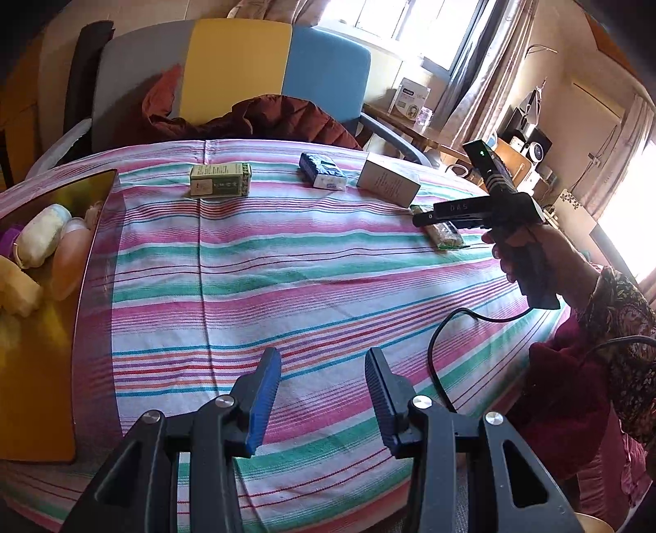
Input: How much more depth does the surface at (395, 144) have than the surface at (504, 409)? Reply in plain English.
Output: Subtracting the depth of the surface at (504, 409) from that of the surface at (395, 144) gives 62.2 cm.
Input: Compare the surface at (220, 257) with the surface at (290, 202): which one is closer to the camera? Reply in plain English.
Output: Depth-wise, of the surface at (220, 257) and the surface at (290, 202), the nearer is the surface at (220, 257).
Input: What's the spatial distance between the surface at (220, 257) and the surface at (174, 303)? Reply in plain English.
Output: The surface at (174, 303) lies at a distance from the surface at (220, 257) of about 6.1 cm.
